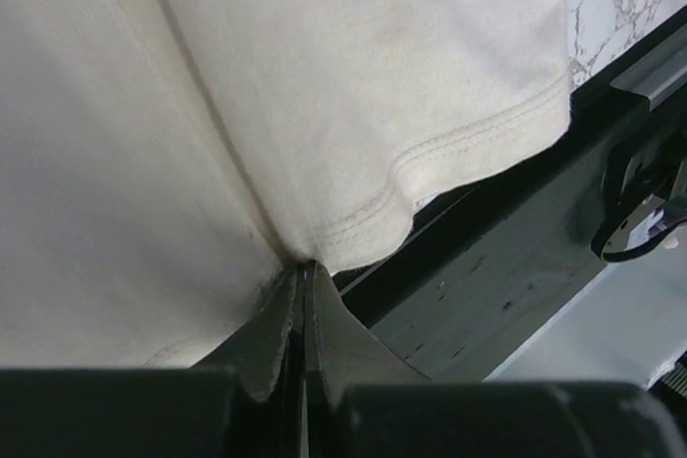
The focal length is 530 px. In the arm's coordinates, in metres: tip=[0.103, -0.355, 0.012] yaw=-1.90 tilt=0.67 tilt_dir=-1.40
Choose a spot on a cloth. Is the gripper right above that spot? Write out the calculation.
Cloth: pixel (155, 98)
Spot straight below the gripper: (303, 280)
Error right in the picture ~ -0.034 m
Error up in the picture ~ 0.061 m
Picture right, in the arm's axes = (cos(yaw), sin(yaw)) = (cos(-1.90), sin(-1.90)) = (-0.323, -0.946)
Picture up, in the arm's axes = (-sin(yaw), cos(yaw)) = (0.946, -0.323)
Move = error right * picture right + error up * picture up = -0.034 * (-0.323, -0.946) + 0.061 * (0.946, -0.323) = (0.069, 0.012) m
Goal = tip + move = (0.103, -0.355) + (0.069, 0.012) = (0.172, -0.343) m
Length of the move = sqrt(0.069**2 + 0.012**2) = 0.070 m
Lined up (within 0.02 m)? 0.070 >= 0.02, so no
